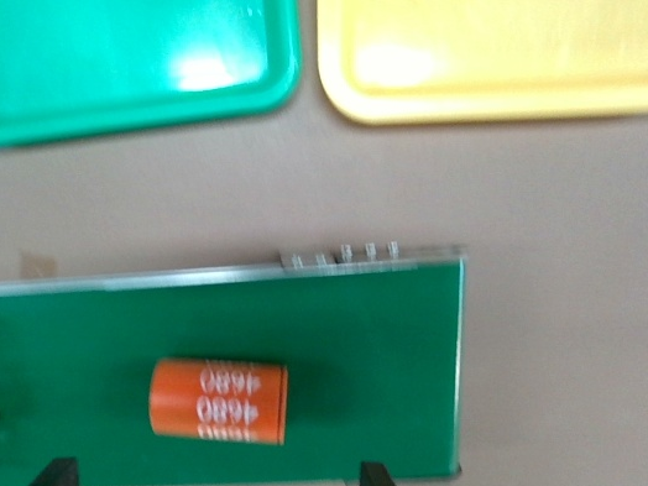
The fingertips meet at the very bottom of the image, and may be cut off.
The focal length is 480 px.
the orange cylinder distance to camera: 285 millimeters
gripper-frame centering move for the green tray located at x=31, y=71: left: 146 millimeters, up: 200 millimeters
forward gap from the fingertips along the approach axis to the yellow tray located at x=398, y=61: 181 millimeters
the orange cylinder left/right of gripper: left
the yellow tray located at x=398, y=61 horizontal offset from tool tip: right: 110 millimeters
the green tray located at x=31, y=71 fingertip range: 317 millimeters
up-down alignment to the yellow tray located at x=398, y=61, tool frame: up: 201 millimeters
